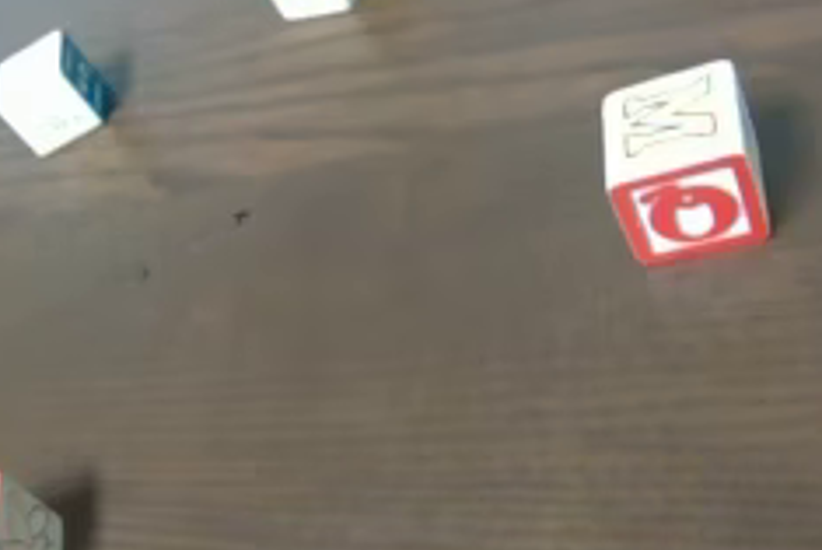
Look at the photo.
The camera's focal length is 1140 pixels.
Tell me how wide the red-edged block at column 680, row 120 is. Answer in m.
~0.030 metres
Give me the range from the camera to the red-edged block at column 680, row 120. Answer in m.
~0.251 metres
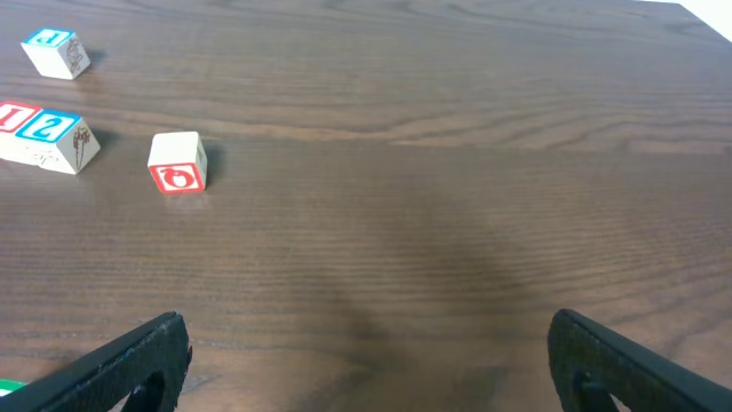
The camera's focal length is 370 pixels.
Tell me how wide the white block at column 54, row 49 is. Answer in m.
~0.044 metres
Give me the range from the camera to the red-edged block at column 18, row 112. Answer in m.
~0.257 metres
